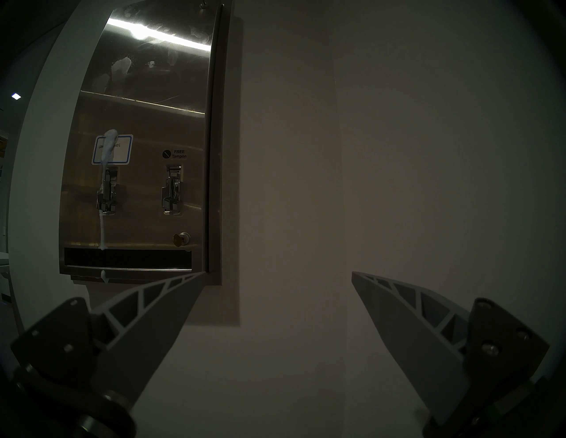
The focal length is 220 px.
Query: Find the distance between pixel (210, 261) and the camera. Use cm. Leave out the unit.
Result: 40.7
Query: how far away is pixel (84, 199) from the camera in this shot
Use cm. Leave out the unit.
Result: 35.1
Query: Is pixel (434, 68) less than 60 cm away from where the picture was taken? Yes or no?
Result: yes
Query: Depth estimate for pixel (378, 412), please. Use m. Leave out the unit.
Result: 0.358
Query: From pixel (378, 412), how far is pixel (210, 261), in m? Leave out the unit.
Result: 0.462
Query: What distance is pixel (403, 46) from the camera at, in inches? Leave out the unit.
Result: 14.2
